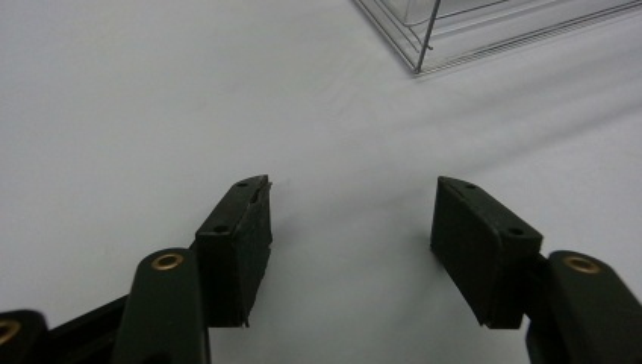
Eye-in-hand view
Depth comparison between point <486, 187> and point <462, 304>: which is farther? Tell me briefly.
I think point <486, 187>.
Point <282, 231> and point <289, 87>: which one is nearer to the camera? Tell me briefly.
Point <282, 231> is closer.
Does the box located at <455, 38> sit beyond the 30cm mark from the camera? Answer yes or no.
no
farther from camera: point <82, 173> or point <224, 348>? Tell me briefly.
Point <82, 173> lies farther out.
